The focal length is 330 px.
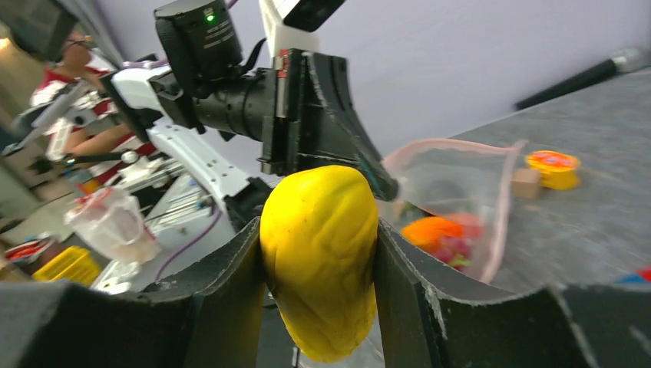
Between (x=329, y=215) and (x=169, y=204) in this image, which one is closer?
(x=329, y=215)

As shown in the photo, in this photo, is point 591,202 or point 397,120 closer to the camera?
point 591,202

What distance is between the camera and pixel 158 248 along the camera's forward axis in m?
0.784

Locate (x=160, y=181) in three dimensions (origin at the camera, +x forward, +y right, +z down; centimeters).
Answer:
(127.1, -63.0, -1.5)

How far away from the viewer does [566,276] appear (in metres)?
0.351

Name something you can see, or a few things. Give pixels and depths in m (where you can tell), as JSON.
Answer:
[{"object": "zip-top bag", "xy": [460, 192]}, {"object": "bumpy yellow toy fruit", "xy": [318, 261], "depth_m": 0.111}]

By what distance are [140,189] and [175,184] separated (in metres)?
0.246

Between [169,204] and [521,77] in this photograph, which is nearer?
[521,77]

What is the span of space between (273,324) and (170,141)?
0.321 m

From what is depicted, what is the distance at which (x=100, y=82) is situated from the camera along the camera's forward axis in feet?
1.613

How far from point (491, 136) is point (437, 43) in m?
0.214

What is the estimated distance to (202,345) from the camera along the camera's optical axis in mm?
63

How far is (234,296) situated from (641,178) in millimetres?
533

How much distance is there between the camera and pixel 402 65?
26.88 inches

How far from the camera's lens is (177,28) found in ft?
0.825

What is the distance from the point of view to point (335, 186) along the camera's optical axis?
4.53 inches

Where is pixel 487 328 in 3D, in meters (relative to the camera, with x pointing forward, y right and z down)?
(0.048, 0.024, 0.021)

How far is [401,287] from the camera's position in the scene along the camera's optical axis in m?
0.086
